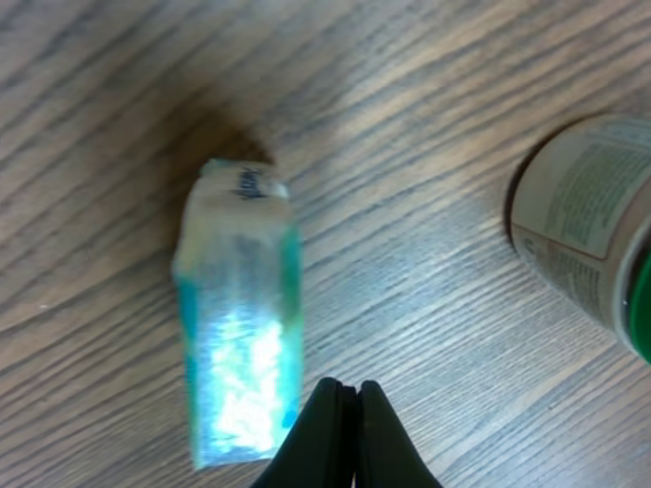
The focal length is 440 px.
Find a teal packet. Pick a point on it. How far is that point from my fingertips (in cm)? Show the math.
Where the fingertips would meet: at (344, 401), depth ≈ 9.5 cm
Teal packet: at (236, 265), depth ≈ 10.1 cm
Ahead = object depth - fingertip depth = 10.1 - 9.5 = 0.6 cm
Right of the fingertips ≈ -2.5 cm
Down from the fingertips ≈ -2.9 cm
Straight-line distance = √(ahead² + right² + down²) = √(0.6² + (-2.5)² + (-2.9)²) = 3.9 cm
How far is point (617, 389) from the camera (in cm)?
22.6
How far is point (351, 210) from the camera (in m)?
0.154
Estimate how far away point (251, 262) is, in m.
0.102
